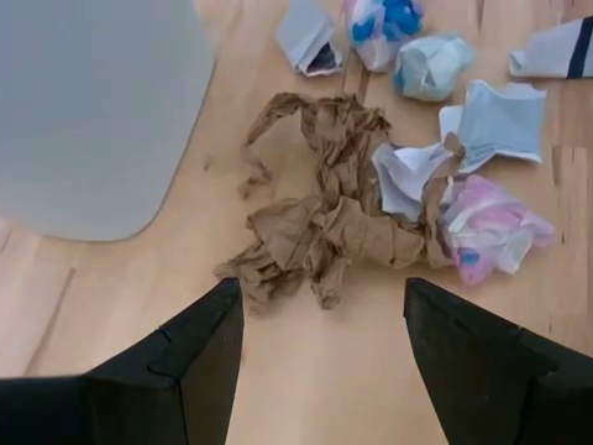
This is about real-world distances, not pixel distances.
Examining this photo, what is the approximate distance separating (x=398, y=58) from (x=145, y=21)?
159mm

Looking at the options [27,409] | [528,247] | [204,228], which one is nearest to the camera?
[27,409]

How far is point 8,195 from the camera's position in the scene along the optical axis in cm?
21.1

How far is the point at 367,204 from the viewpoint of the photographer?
0.710 ft

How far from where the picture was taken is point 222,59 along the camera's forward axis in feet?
1.086

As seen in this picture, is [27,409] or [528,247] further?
[528,247]

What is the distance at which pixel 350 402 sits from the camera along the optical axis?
0.205 metres

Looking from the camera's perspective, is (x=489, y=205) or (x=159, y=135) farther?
(x=159, y=135)

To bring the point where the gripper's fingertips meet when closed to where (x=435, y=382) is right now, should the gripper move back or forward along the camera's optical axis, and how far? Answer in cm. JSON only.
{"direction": "back", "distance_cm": 2.3}

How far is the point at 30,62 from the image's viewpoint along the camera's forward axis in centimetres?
17.8

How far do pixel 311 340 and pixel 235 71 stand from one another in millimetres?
220

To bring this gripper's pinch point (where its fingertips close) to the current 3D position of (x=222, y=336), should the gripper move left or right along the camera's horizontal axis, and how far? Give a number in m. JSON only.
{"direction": "left", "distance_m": 0.024}

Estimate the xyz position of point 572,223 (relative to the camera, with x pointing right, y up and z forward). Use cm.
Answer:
(14.9, 0.0, 21.5)

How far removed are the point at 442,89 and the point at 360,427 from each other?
0.662ft

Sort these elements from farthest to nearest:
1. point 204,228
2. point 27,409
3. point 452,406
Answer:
point 204,228
point 452,406
point 27,409

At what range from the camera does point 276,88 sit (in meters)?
0.305

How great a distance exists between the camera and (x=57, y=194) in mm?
224

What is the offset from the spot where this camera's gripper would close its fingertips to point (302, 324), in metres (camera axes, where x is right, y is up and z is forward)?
(-0.006, -0.038, 0.117)

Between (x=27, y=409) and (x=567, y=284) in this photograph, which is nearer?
(x=27, y=409)

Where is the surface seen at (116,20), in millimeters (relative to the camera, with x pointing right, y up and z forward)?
(-100, 113, 221)

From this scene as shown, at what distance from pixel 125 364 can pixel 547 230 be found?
207 mm

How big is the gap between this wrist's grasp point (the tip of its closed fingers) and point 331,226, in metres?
0.111

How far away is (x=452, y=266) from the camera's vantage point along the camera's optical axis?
0.220m

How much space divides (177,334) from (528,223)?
0.608 ft

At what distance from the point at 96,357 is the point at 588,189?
30.6cm

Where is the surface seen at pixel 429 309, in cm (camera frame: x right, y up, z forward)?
(2.9, -1.9, 8.8)

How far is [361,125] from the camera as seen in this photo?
23.5cm
